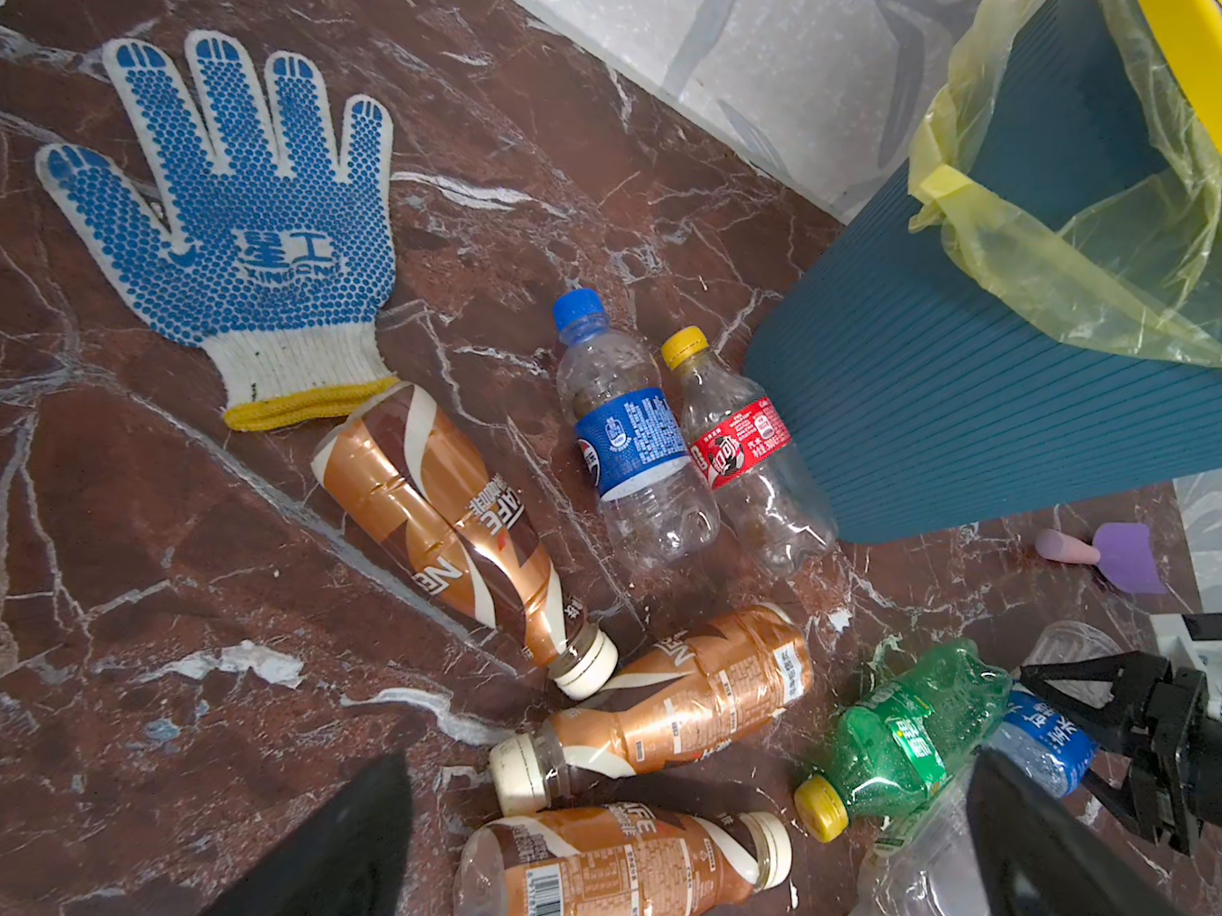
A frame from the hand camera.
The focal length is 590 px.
Question: Which way, up or down in the image, would the brown bottle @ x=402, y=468 have to slide to end up at the blue-dotted glove?
Answer: Up

Question: Centring the blue-dotted glove horizontally in the frame: does it need to travel right or left?
Answer: Right

